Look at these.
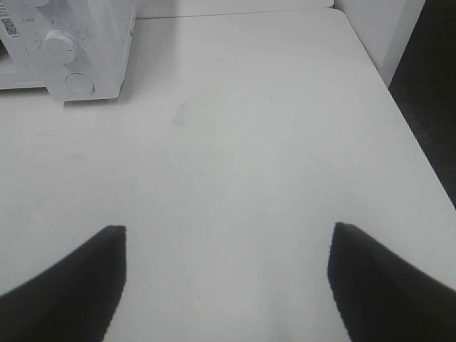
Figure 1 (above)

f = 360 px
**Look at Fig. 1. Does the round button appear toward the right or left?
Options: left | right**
left

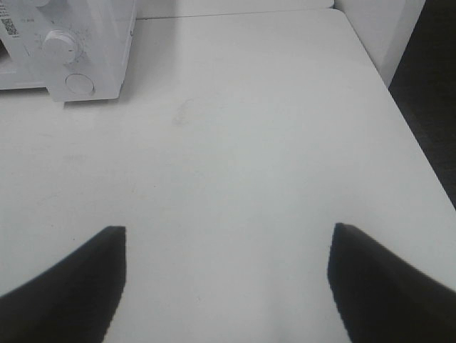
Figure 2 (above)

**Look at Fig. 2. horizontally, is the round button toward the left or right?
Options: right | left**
left

